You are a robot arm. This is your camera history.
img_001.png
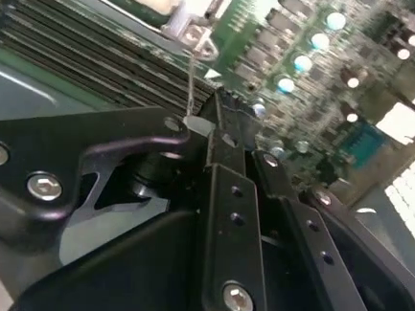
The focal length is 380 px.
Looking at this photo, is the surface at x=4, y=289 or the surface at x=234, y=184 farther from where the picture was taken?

Of the surface at x=4, y=289 and the surface at x=234, y=184, the one farther from the camera is the surface at x=234, y=184.

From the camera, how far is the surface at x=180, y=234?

The photo places the surface at x=180, y=234 at a depth of 0.082 metres.

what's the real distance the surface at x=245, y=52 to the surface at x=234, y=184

As the crow flies, the surface at x=245, y=52 to the surface at x=234, y=184 is 0.121 metres.

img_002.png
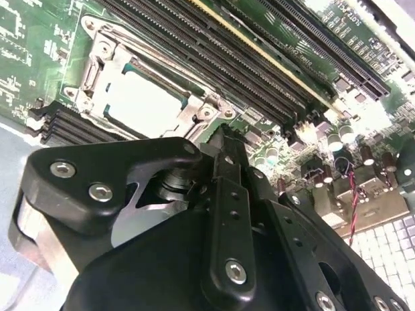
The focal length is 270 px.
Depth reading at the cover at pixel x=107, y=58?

The photo places the cover at pixel x=107, y=58 at a depth of 0.152 metres.

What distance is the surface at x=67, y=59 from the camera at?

The distance from the camera to the surface at x=67, y=59 is 0.163 metres.

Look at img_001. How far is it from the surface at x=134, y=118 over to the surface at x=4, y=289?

The actual distance between the surface at x=134, y=118 and the surface at x=4, y=289 is close to 0.054 metres.

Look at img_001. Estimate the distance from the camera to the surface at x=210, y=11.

The photo places the surface at x=210, y=11 at a depth of 0.185 metres.

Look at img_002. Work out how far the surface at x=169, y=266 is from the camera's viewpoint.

Relative to the camera, the surface at x=169, y=266 sits at a depth of 0.064 metres.

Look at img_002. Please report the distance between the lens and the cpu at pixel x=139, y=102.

The cpu at pixel x=139, y=102 lies at roughly 0.168 metres from the camera.

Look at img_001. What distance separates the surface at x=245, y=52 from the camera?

From where the picture was taken, the surface at x=245, y=52 is about 0.199 metres away.

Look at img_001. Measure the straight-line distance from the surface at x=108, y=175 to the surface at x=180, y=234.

The surface at x=108, y=175 and the surface at x=180, y=234 sit about 0.027 metres from each other.

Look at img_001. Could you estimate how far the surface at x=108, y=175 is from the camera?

The photo places the surface at x=108, y=175 at a depth of 0.096 metres.

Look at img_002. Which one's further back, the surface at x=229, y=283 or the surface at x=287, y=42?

As for the surface at x=229, y=283 and the surface at x=287, y=42, the farther away is the surface at x=287, y=42.

